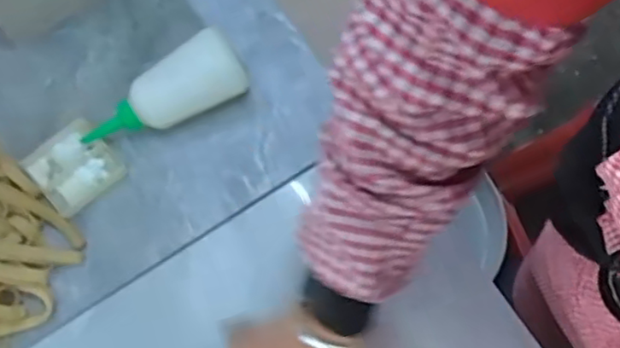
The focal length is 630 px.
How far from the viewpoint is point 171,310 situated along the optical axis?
0.569 metres

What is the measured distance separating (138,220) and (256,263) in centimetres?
11.5

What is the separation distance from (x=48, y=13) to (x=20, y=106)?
3.69 inches

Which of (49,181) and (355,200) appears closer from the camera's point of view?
(355,200)

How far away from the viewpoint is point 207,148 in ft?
1.951

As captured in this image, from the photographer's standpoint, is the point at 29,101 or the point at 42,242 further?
the point at 29,101

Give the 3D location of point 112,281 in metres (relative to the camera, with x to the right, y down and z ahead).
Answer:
(-0.175, 0.095, 0.555)

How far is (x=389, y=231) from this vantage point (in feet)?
1.250

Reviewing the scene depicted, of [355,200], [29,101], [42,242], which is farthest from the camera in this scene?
[29,101]

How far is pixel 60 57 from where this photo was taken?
619 mm

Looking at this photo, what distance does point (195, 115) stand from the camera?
1.914 ft

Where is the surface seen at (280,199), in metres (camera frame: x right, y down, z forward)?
(-0.027, 0.023, 0.578)

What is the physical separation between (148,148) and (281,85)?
5.55 inches

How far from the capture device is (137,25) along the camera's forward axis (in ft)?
2.046

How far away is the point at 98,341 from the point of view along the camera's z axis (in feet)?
1.806

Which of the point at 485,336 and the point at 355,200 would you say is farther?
the point at 485,336

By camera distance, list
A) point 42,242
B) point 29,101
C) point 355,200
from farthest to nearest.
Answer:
1. point 29,101
2. point 42,242
3. point 355,200

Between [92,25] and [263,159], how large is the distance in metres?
0.221

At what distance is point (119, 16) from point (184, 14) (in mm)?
64

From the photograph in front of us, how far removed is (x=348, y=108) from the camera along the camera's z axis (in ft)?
1.131

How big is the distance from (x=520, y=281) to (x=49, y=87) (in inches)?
20.42

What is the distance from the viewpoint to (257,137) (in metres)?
0.593

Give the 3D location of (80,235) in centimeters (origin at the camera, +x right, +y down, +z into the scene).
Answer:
(-20.6, 5.6, 56.3)
